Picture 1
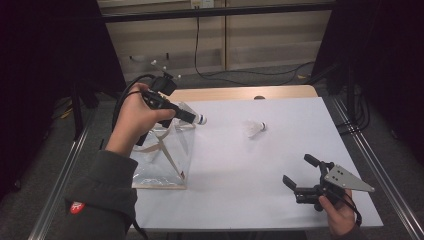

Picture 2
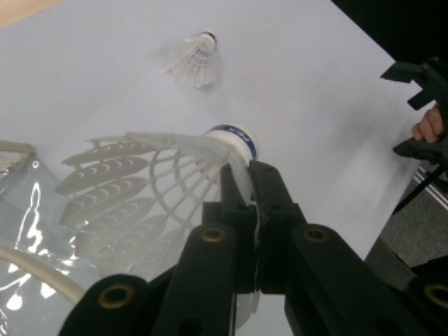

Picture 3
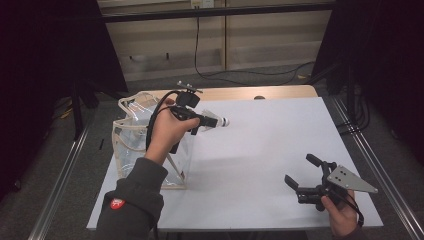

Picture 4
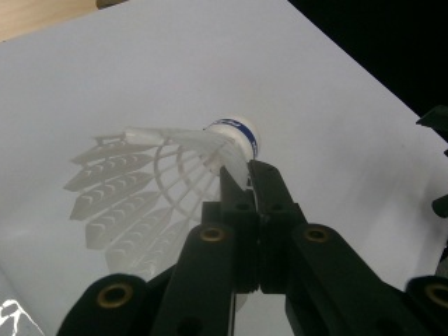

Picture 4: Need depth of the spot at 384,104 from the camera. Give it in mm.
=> 463 mm.
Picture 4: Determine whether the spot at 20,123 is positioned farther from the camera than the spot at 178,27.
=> No.
